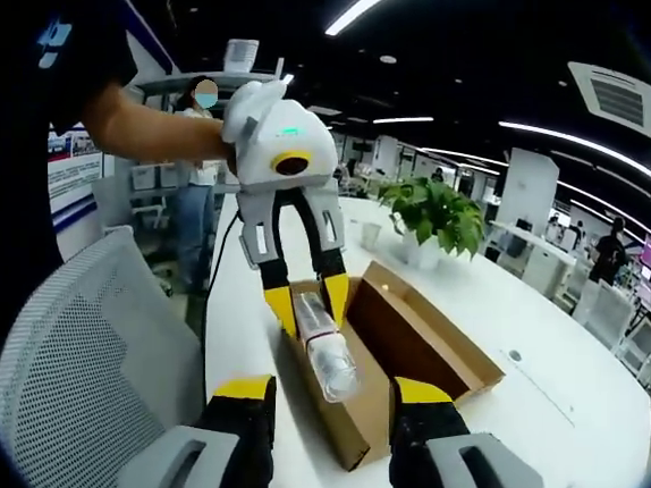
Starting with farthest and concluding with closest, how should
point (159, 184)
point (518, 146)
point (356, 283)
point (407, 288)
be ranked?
1. point (518, 146)
2. point (159, 184)
3. point (407, 288)
4. point (356, 283)

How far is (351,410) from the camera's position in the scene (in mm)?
260

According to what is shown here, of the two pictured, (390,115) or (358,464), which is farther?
(390,115)

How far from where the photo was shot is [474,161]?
198.87 inches

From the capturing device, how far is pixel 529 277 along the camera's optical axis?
2.182 meters

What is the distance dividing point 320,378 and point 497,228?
4978mm

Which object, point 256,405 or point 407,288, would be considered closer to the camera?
point 256,405

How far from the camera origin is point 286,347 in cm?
36.4

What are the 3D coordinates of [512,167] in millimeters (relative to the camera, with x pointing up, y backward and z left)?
(1861, -4022, -4165)

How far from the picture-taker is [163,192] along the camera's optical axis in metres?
1.824

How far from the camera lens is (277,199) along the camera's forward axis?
0.200 m

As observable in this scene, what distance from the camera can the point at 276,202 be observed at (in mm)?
200

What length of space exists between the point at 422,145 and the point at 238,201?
667.7 centimetres

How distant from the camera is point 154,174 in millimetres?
1806

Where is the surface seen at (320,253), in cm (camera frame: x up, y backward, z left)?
(-0.8, -20.1, 0.4)

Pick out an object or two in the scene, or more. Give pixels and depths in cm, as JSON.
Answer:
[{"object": "bottle", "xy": [327, 351], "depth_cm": 14.2}, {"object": "box", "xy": [405, 350], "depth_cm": 32.0}, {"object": "potted plant", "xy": [439, 216], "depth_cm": 64.6}]

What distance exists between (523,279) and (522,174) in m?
3.132

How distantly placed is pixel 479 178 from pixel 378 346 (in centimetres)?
631.7
